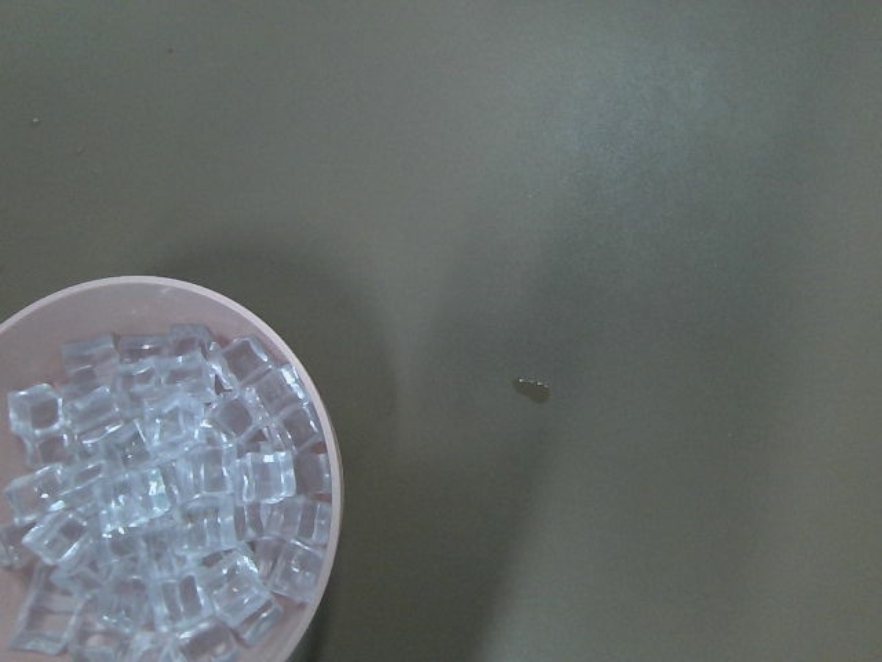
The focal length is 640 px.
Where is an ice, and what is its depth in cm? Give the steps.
Location: (268, 475)
Endpoints: (242, 478), (294, 475)
Apparent size = sqrt((294 - 242)^2 + (478 - 475)^2) = 52 px
Real size ≈ 2.5 cm
Distance from the camera = focal length * real size / apparent size = 640 * 2.5 / 52 = 30.8 cm
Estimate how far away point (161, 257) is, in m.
0.397
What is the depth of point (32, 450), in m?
0.326
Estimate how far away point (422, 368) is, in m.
0.368
